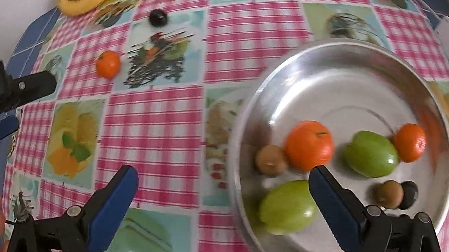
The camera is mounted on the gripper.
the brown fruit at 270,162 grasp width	2.4 cm
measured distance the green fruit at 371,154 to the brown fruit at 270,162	8.4 cm
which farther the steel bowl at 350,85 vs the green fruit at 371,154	The steel bowl
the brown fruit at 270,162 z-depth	15.5 cm
